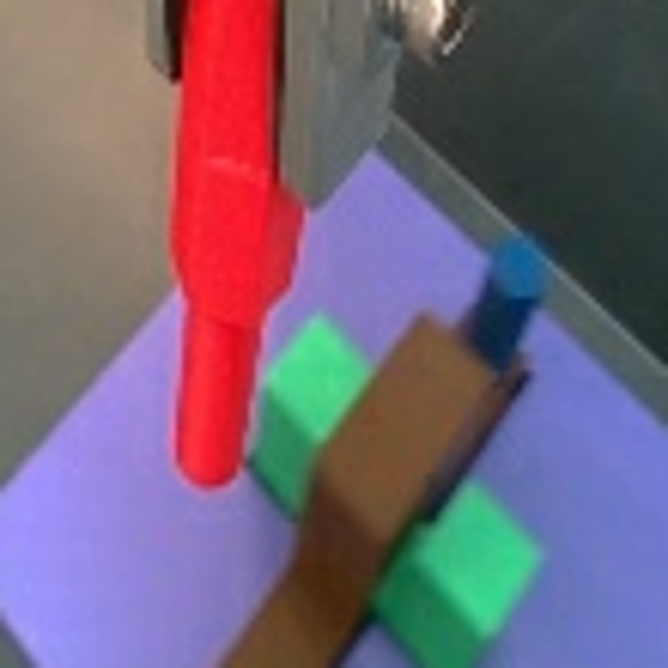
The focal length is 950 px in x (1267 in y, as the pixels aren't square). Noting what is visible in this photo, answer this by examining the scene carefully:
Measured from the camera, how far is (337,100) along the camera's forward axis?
0.140 metres

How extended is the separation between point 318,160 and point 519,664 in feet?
0.865

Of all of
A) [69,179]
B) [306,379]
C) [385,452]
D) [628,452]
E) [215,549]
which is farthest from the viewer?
[69,179]

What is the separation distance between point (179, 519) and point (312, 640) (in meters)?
0.064

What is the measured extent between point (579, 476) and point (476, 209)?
0.494 feet

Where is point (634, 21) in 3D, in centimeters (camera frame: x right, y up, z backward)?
(13.2, 10.5, -43.5)

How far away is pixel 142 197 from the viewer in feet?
1.607

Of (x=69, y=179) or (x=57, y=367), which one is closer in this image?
(x=57, y=367)

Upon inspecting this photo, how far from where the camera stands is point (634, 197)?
47.0cm

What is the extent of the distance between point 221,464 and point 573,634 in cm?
23.5

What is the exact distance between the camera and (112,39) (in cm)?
52.6

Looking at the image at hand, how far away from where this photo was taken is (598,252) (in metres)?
0.495

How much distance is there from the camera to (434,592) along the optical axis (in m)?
0.325

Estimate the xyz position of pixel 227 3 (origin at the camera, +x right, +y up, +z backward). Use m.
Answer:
(-0.016, 0.038, -0.144)

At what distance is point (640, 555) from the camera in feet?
1.294

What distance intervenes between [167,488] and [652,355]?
0.258m

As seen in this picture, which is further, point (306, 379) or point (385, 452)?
point (306, 379)

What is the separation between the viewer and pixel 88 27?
1.733 ft

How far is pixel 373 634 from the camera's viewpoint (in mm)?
367

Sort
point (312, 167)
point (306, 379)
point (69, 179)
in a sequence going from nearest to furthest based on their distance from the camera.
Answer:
point (312, 167), point (306, 379), point (69, 179)

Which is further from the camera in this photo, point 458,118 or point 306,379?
point 458,118

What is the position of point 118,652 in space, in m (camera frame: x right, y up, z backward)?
(-0.081, -0.089, -0.350)

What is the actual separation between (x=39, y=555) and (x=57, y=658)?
3.1 centimetres
